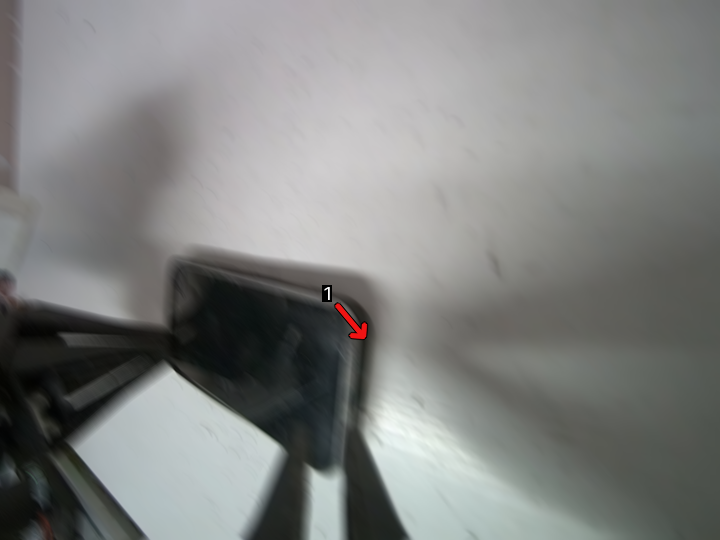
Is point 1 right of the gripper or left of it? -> Right
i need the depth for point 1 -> 133 mm
